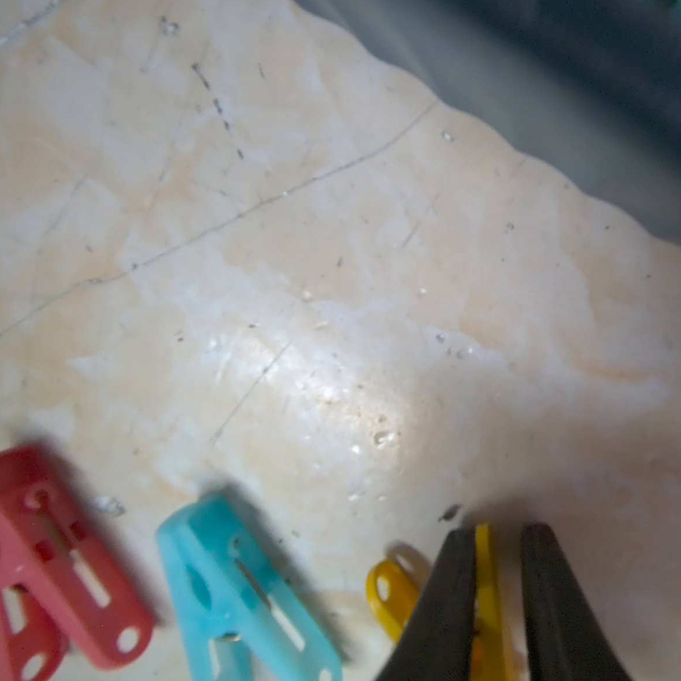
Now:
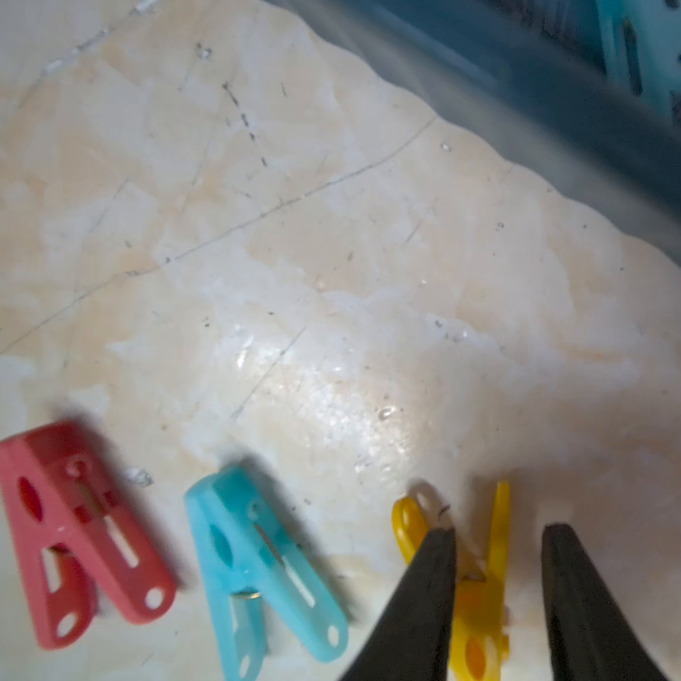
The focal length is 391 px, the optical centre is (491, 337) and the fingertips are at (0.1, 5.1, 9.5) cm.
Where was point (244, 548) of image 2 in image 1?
[224, 590]
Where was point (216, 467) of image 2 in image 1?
[195, 496]
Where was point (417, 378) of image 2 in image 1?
[416, 398]
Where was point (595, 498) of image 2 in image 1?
[616, 532]
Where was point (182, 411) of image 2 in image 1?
[155, 434]
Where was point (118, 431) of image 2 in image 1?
[85, 456]
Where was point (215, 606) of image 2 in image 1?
[193, 651]
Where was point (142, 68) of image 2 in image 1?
[98, 45]
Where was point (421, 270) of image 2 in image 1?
[420, 277]
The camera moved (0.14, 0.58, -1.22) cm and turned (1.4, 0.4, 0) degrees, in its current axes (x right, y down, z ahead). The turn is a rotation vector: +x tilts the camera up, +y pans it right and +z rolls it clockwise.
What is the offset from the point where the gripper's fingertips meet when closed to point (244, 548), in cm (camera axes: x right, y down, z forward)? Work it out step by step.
Same point in image 1: (224, 590)
Lens distortion: small
Corrected for the turn = (224, 590) rotated by (-1.4, -0.4, 0) degrees = (216, 605)
Disparity in y = 605 − 548 = 57 px
Pixels from centre = 605 − 337 = 268 px
Depth = (focal length × move down − pixels from centre × move ahead) / disparity = (391 × 0.58 − 268 × (-1.22)) / 57 = (226.78 − (-326.96)) / 57 = 553.74 / 57 = 9.7 cm
Right of the camera ≈ -6.2 cm
Down from the camera ≈ 4.9 cm
From the fingertips = (right, down, depth) − fingertips = (-6.2, 4.9, 9.7) − (0.1, 5.1, 9.5) = (-6.3, -0.2, 0.2) cm
Between the fingers? no
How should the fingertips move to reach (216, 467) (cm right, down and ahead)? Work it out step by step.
Same point in image 1: (195, 496)
Lens distortion: small
Corrected for the turn = (195, 496) rotated by (-1.4, -0.4, 0) degrees = (188, 508)
Disparity in y = 508 − 467 = 41 px
Pixels from centre = 508 − 337 = 171 px
Depth = (focal length × move down − pixels from centre × move ahead) / disparity = (391 × 0.58 − 171 × (-1.22)) / 41 = (226.78 − (-208.62)) / 41 = 435.4 / 41 = 10.6 cm
Right of the camera ≈ -7.5 cm
Down from the camera ≈ 3.3 cm
From the fingertips = (right, down, depth) − fingertips = (-7.5, 3.3, 10.6) − (0.1, 5.1, 9.5) = (-7.6, -1.8, 1.1) cm
Between the fingers? no
